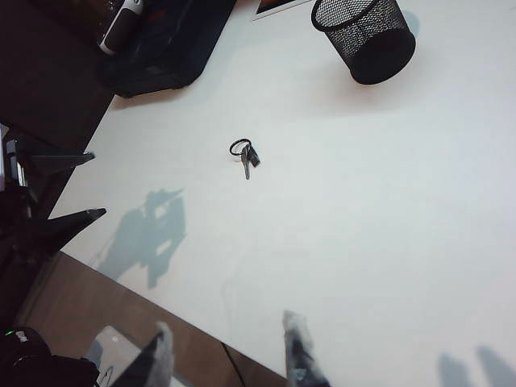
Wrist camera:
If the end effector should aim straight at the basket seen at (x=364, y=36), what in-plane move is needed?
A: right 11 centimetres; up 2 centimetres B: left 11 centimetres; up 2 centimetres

A: right 11 centimetres; up 2 centimetres

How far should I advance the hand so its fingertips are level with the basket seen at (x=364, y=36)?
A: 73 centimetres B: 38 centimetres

B: 38 centimetres

